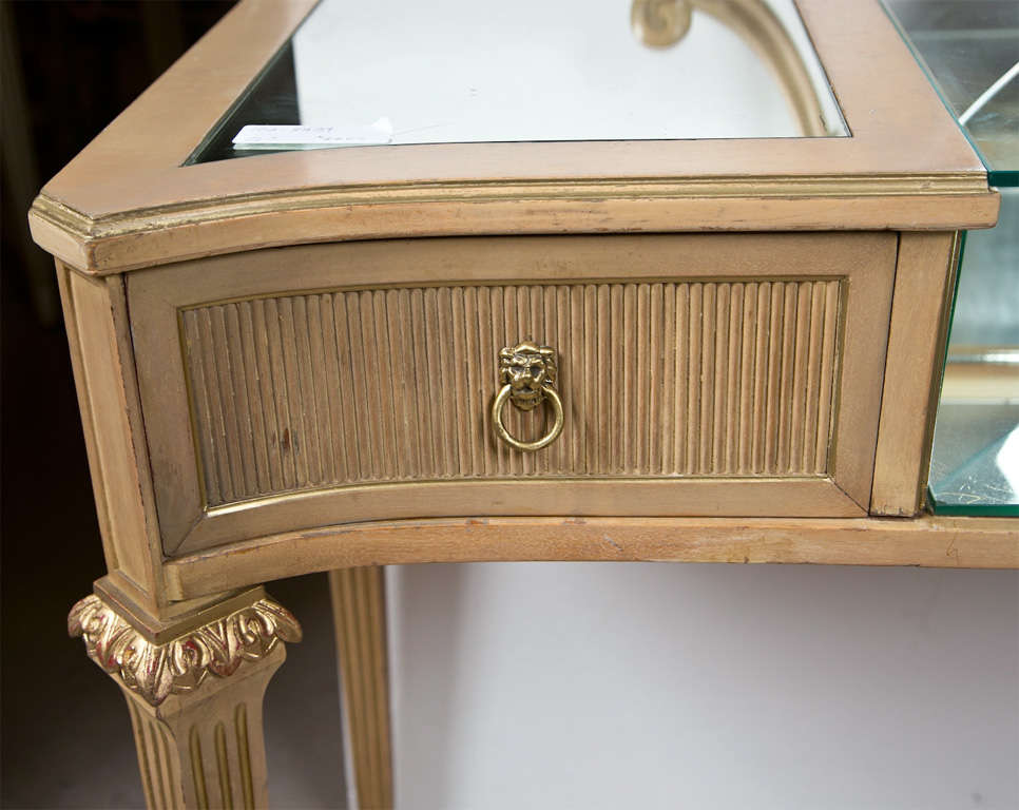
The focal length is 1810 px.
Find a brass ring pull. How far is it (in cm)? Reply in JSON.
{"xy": [526, 390], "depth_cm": 80.0}
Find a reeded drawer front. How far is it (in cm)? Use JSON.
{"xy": [429, 377], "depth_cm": 80.7}
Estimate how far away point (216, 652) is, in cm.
84.6
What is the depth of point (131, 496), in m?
0.800
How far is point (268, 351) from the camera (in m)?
0.794
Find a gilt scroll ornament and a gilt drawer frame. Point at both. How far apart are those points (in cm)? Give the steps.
Gilt scroll ornament: pixel (179, 651), depth ≈ 83.6 cm
Gilt drawer frame: pixel (485, 270), depth ≈ 78.1 cm
Difference in the image plane ≈ 22.3 cm
Depth difference = 83.6 − 78.1 = 5.5 cm
Straight-line distance = √(difference in the image plane² + depth difference²) = √(22.3² + 5.5²) = 23.0 cm
